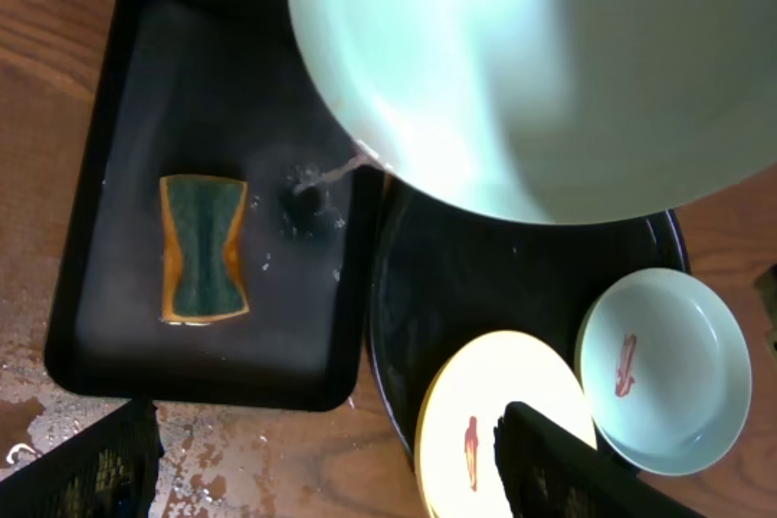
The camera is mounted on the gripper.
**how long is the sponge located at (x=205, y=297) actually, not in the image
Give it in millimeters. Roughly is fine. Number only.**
93

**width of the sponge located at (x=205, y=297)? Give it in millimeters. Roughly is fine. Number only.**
45

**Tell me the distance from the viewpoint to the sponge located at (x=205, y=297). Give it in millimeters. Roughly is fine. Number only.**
291

